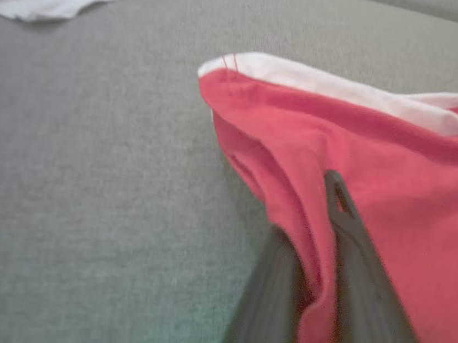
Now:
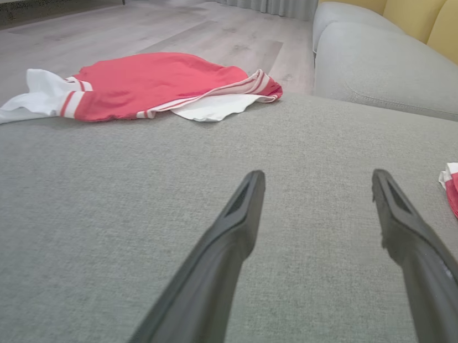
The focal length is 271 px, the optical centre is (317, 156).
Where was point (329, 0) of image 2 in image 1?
out of view
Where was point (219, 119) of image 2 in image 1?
[69, 15]
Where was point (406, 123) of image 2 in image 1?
[383, 21]
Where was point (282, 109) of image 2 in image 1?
out of view
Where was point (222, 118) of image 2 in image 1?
[74, 13]
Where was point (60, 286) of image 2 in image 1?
out of view
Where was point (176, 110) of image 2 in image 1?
out of view
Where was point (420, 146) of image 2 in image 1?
[403, 57]
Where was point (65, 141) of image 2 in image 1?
out of view
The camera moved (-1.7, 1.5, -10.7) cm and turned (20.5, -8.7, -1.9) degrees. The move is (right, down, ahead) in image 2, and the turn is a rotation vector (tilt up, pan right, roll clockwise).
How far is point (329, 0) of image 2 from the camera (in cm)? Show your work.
Same point in image 1: out of view, so can't triangulate
Depth by eye ≈ 259.6 cm
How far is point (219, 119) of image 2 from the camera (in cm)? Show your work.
Same point in image 1: (69, 15)
Lens distortion: too large to triangulate
Depth by eye ≈ 32.5 cm
